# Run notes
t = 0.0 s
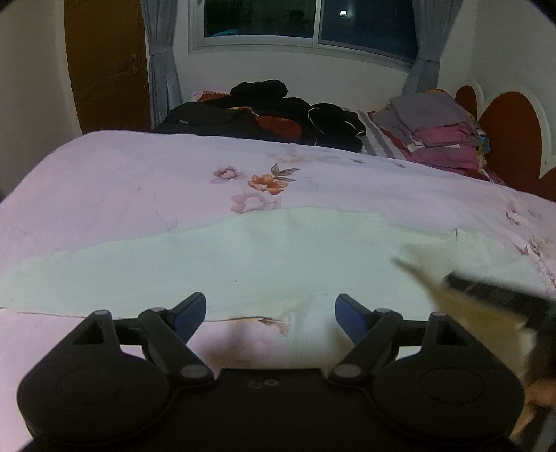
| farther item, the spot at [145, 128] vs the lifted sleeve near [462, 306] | the spot at [145, 128] |
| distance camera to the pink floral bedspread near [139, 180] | 14.6 in |
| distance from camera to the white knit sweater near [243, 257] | 11.1 in |
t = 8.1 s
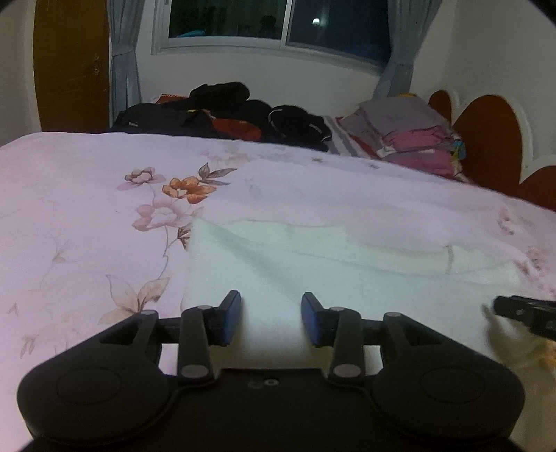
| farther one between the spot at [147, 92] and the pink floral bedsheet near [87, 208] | the spot at [147, 92] |
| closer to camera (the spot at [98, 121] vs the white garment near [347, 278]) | the white garment near [347, 278] |
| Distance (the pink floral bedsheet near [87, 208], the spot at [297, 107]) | 40.2 in |
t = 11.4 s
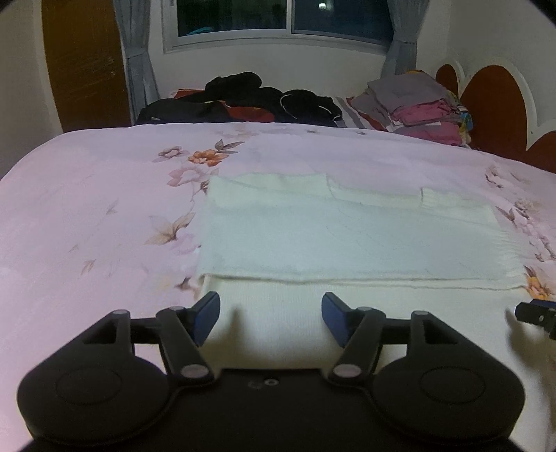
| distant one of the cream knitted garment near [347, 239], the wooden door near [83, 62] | the wooden door |
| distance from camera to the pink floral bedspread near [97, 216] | 10.6 in |
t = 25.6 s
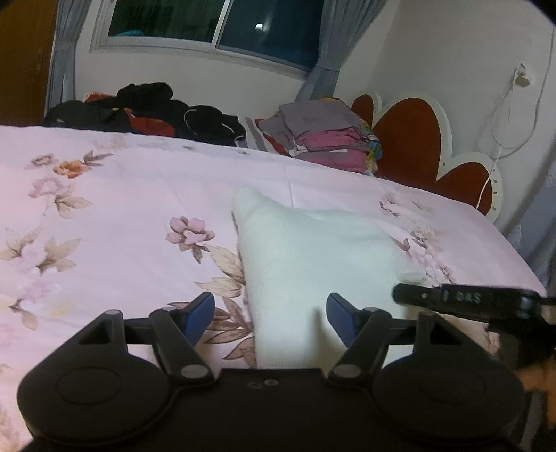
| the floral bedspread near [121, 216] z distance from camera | 9.3 in |
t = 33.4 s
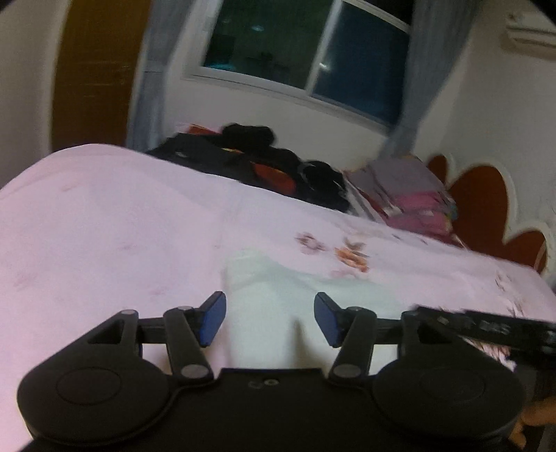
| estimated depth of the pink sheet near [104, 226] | 10.4 in |
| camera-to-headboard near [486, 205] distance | 47.1 in |
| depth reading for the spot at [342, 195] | 50.9 in |
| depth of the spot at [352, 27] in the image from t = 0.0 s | 51.0 in |
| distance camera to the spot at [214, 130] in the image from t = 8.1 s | 36.0 in |
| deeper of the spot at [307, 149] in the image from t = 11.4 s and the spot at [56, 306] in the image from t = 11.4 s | the spot at [307, 149] in the image from t = 11.4 s |
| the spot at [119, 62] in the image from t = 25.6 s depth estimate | 47.9 in |
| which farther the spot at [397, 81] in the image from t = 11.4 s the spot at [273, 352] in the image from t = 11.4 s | the spot at [397, 81] in the image from t = 11.4 s |
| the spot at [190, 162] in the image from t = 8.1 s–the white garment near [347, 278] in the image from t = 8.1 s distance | 9.2 in |
